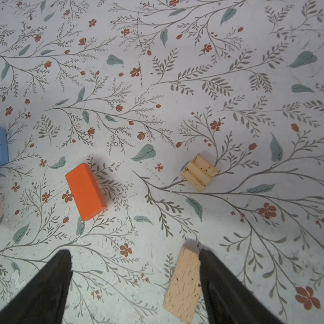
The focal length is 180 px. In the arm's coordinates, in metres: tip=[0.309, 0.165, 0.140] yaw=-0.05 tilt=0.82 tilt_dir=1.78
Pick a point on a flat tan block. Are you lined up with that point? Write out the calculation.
Flat tan block: pixel (184, 283)
Going straight down, the gripper lands at: (163, 239)
Offset right in the image ≈ 0.021 m
Offset up in the image ≈ -0.038 m
Image right, in the arm's axes = (cos(yaw), sin(yaw)) = (cos(-0.05), sin(-0.05)) = (0.999, -0.050)
Image up, in the arm's axes = (-sin(yaw), cos(yaw)) = (0.050, 0.999)
Move = offset right × image right + offset up × image up = 0.021 × (0.999, -0.050) + (-0.038) × (0.050, 0.999) = (0.019, -0.039) m
Goal = tip + move = (0.309, 0.165) + (0.019, -0.039) = (0.328, 0.126) m
Length of the move = √(0.019² + (-0.039)²) = 0.043 m
Lined up (within 0.02 m)? 0.043 ≥ 0.02, so no
